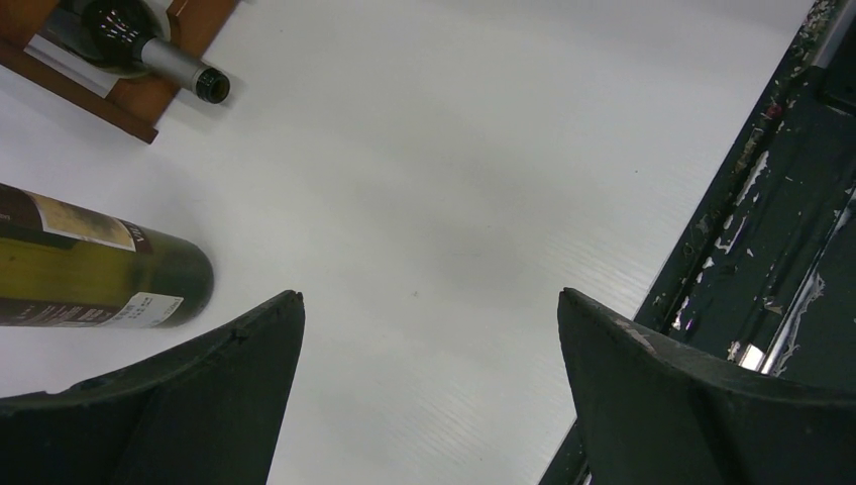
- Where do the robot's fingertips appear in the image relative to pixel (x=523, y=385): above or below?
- In the image, the robot's fingertips are above pixel (x=523, y=385).
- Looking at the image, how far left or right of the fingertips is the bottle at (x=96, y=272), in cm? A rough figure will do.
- About 19 centimetres left.
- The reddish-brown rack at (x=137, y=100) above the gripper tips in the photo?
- Yes.
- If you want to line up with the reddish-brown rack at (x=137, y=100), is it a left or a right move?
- Left.
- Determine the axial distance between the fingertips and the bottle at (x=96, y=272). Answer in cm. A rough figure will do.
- 7 centimetres along the approach axis.
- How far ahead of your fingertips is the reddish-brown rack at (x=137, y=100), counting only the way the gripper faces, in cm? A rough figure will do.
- 26 centimetres.
